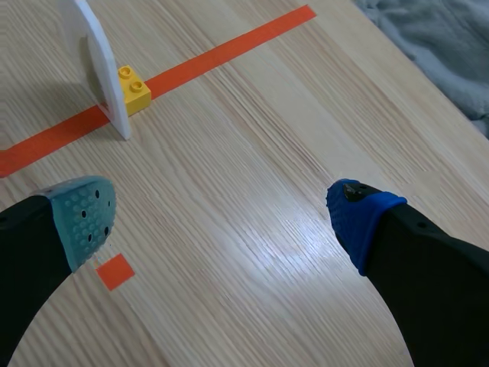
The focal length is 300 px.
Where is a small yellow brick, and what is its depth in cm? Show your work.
Position in the image: (136, 92)
Edge pixels: (130, 67), (140, 109)
Size in the image = √((140 - 130)² + (109 - 67)²) = 43 px
True size ≈ 3.5 cm
Distance = focal length × true size / size in the image = 300 × 3.5 / 43 = 24.4 cm
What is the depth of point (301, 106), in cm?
30.3
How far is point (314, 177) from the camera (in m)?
0.28
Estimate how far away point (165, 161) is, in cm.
25.1
